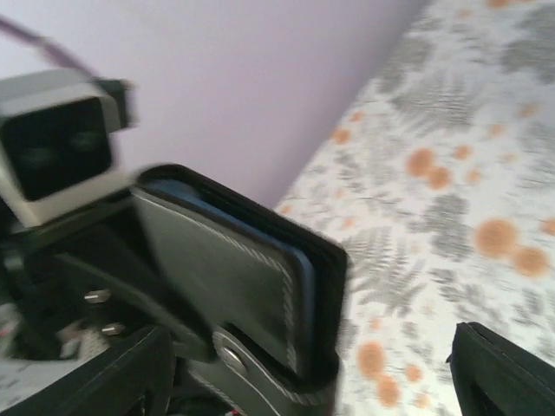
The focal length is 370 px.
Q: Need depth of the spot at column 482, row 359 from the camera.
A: 3.0 in
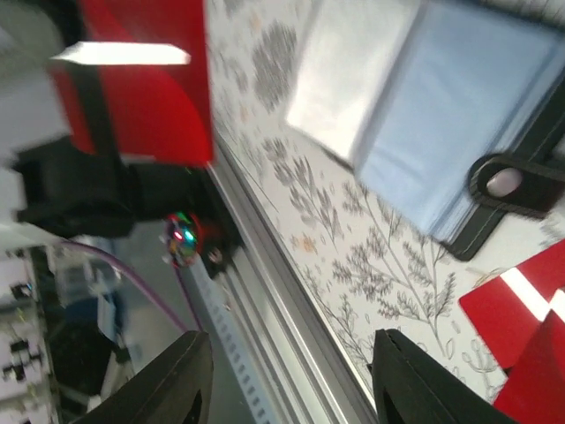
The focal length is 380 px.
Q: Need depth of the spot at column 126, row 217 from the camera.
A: 13.3 in
